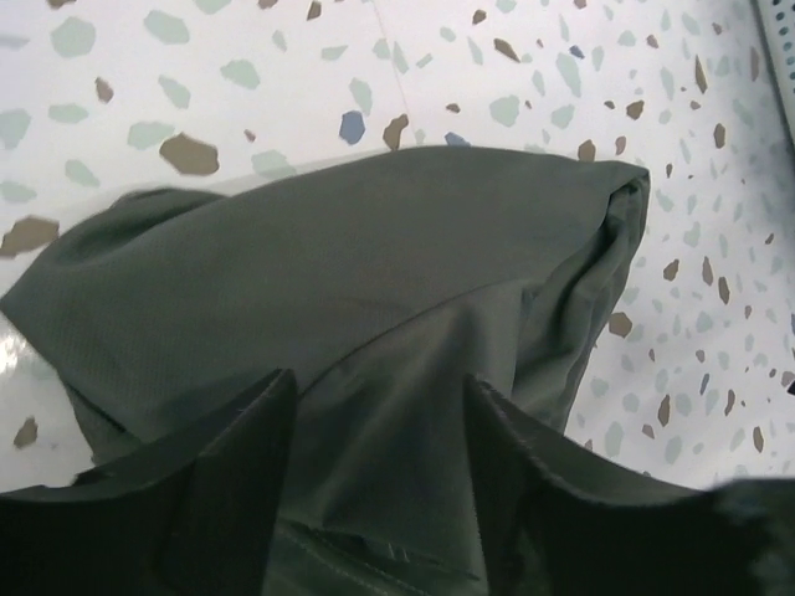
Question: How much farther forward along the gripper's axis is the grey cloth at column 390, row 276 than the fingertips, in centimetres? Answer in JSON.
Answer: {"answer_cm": 5.6}

